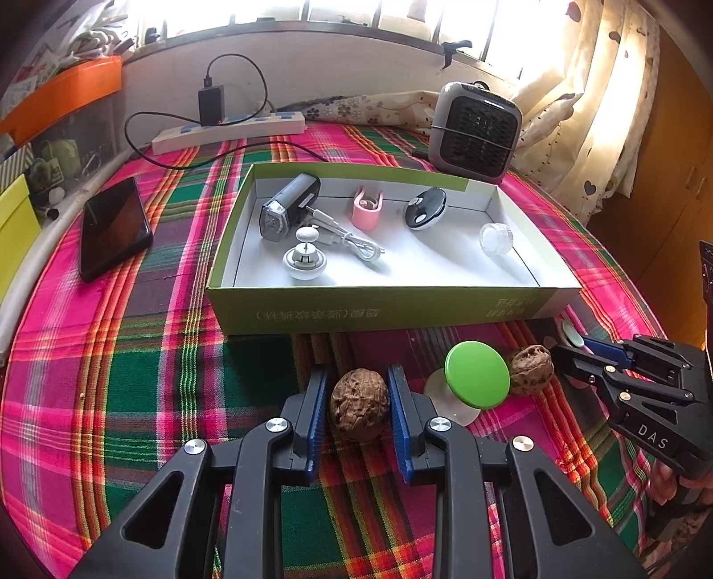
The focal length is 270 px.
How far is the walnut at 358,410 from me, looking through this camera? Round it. 10 centimetres
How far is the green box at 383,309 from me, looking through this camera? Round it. 13 centimetres
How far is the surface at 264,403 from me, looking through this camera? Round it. 12 centimetres
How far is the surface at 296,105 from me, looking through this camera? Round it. 42 centimetres
